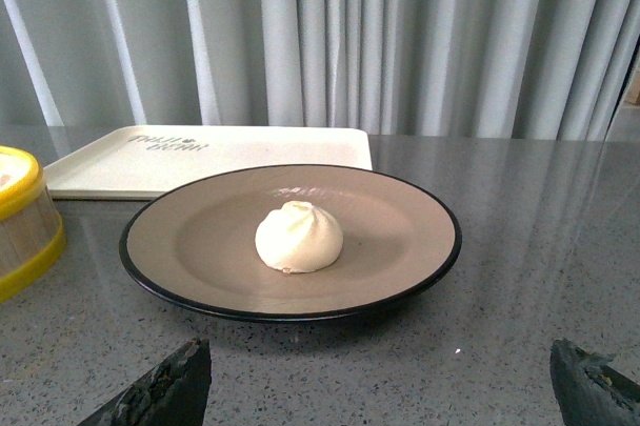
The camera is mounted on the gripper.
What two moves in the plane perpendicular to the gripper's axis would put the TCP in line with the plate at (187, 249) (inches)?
Left 4.4 in, then down 2.7 in
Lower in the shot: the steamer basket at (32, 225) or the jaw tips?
The jaw tips
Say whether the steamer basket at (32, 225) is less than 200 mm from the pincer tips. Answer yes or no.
No
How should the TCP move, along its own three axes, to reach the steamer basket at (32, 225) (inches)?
Left 9.2 in, then down 2.5 in, then forward 7.9 in
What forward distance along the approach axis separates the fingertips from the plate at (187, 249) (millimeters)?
Around 175 mm
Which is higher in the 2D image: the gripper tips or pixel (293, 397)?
The gripper tips
